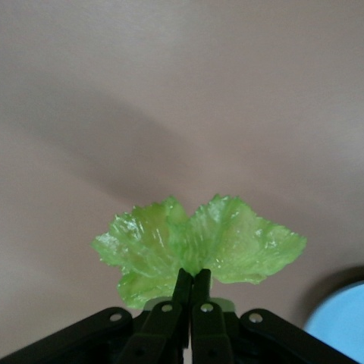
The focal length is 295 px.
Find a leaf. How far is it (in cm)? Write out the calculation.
Position in the image: (195, 247)
Endpoints: (105, 263), (282, 226)
Apparent size = √((282 − 105)² + (263 − 226)²) = 181 px
True size ≈ 10.1 cm
Distance = focal length × true size / apparent size = 295 × 10.1 / 181 = 16.5 cm
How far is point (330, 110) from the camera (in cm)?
31.8
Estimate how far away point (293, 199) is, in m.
0.35
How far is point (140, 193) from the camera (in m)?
0.36
